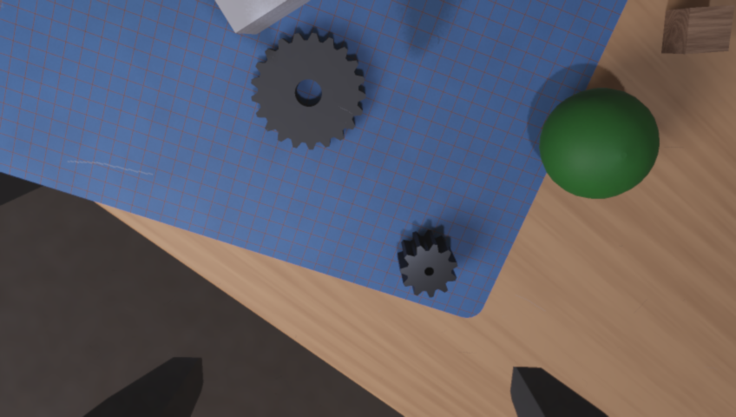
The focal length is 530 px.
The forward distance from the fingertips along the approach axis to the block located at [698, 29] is 179 millimeters.
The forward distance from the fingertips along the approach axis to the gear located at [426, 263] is 177 millimeters.
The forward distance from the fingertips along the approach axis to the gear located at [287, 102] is 187 millimeters.
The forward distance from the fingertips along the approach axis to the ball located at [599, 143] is 147 millimeters.
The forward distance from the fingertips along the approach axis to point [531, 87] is 200 millimeters.
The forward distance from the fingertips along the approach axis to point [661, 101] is 202 millimeters.
